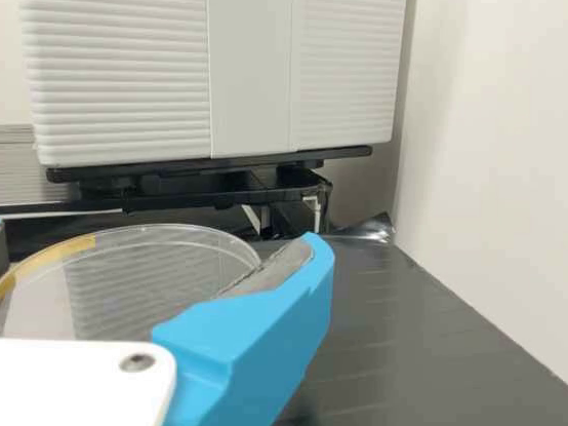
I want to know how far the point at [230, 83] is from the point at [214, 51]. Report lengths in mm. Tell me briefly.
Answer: roughly 29 mm
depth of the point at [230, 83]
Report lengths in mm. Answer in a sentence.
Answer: The depth is 391 mm.
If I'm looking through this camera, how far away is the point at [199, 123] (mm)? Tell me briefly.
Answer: 391 mm from the camera.
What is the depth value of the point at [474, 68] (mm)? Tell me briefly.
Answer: Depth: 417 mm.
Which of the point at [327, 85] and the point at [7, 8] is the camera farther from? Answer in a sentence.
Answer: The point at [7, 8] is further.
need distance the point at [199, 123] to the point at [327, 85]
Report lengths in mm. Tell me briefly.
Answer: About 131 mm.
